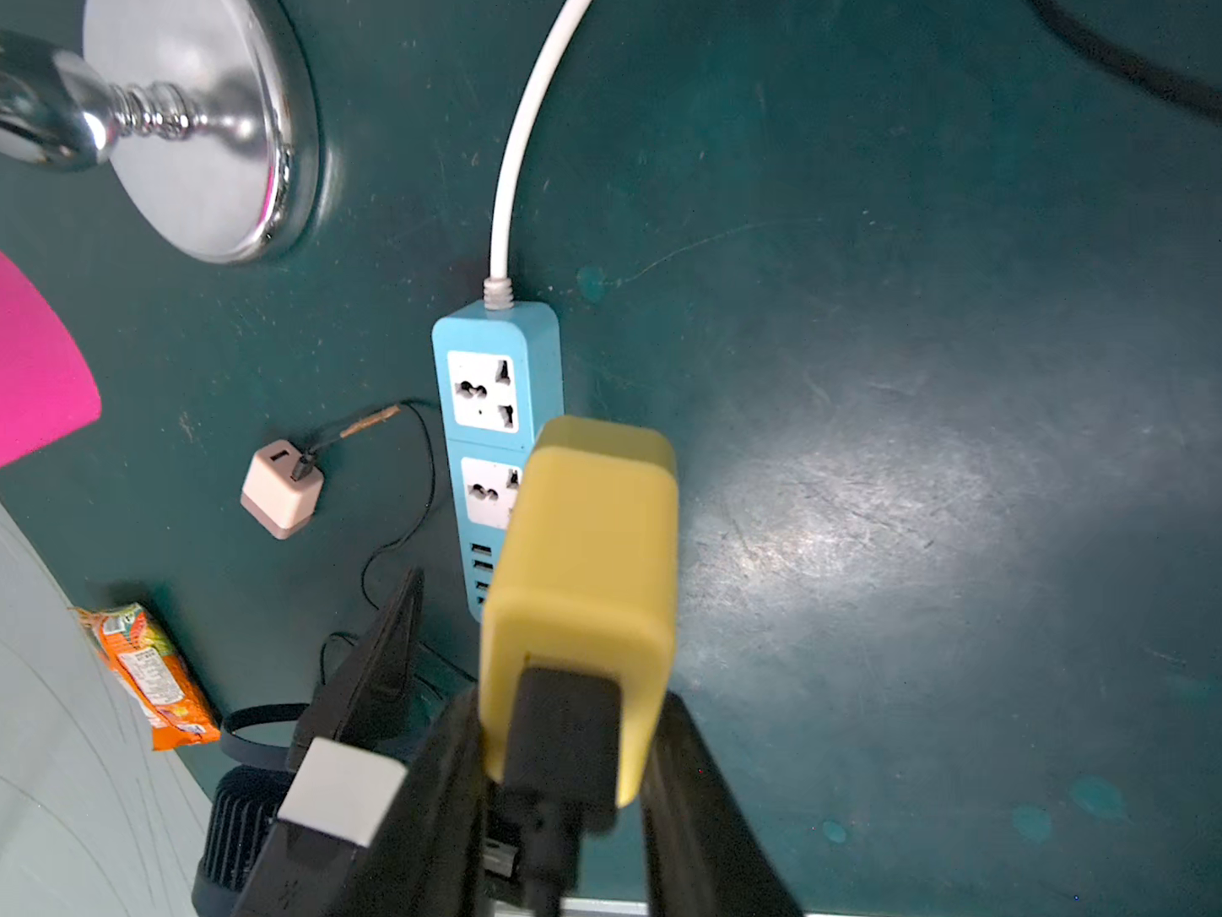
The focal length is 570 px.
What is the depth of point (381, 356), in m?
0.321
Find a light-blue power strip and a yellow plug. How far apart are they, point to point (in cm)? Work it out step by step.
Light-blue power strip: pixel (495, 350), depth ≈ 24.4 cm
Yellow plug: pixel (580, 611), depth ≈ 7.3 cm
Gap in the image plane ≈ 5.3 cm
Depth gap = 24.4 - 7.3 = 17.1 cm
Straight-line distance = sqrt(gap in the image plane^2 + depth gap^2) = sqrt(5.3^2 + 17.1^2) = 17.9 cm
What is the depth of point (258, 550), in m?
0.437
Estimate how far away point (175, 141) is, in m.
0.295
